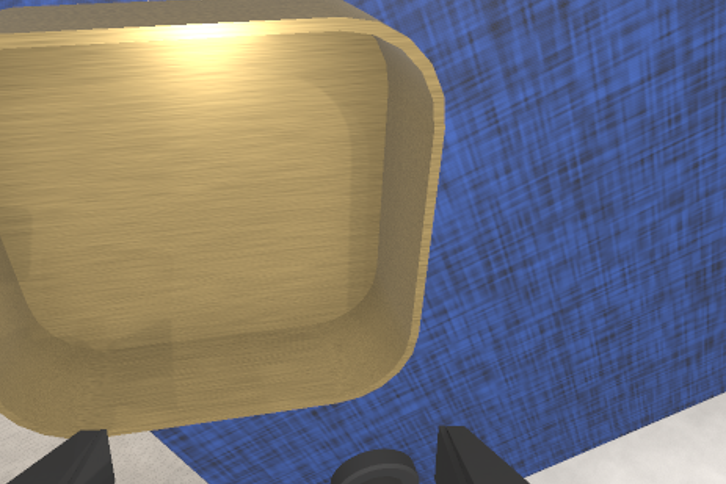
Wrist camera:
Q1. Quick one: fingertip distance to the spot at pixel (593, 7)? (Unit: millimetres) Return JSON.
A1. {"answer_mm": 332}

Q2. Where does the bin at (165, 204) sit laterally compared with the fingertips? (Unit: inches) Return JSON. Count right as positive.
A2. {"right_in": -3.3}

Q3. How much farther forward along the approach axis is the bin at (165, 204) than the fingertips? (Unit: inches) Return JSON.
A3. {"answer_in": 9.0}

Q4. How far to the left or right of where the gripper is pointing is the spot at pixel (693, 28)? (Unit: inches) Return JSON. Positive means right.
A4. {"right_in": 10.1}

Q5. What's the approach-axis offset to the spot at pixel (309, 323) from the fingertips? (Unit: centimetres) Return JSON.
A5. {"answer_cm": 27.2}

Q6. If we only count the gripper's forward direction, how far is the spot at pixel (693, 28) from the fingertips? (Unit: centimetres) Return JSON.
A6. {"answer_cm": 26.5}

